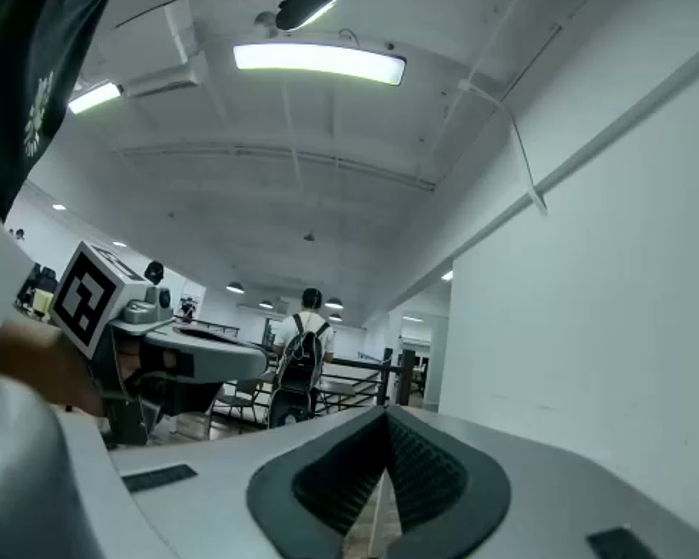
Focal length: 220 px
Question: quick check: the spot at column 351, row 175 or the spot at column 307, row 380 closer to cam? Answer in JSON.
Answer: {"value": "spot at column 307, row 380"}

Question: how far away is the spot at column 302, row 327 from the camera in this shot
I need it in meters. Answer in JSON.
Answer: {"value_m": 1.81}

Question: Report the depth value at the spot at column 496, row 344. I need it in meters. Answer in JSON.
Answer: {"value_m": 1.04}

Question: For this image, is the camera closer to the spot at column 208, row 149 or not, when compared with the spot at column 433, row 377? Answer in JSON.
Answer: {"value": true}

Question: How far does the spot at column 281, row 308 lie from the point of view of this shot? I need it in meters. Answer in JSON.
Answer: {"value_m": 6.57}

